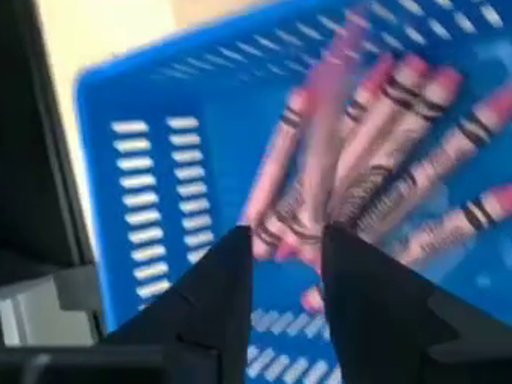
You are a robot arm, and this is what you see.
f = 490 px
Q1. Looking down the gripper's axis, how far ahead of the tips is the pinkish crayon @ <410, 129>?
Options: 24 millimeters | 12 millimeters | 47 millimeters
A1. 47 millimeters

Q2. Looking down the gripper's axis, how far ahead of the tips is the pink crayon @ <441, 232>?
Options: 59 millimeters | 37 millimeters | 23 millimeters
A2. 37 millimeters

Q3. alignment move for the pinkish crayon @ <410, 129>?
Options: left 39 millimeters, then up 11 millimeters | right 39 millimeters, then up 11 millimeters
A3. right 39 millimeters, then up 11 millimeters

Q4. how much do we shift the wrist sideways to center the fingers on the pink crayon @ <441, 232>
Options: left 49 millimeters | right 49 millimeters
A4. right 49 millimeters

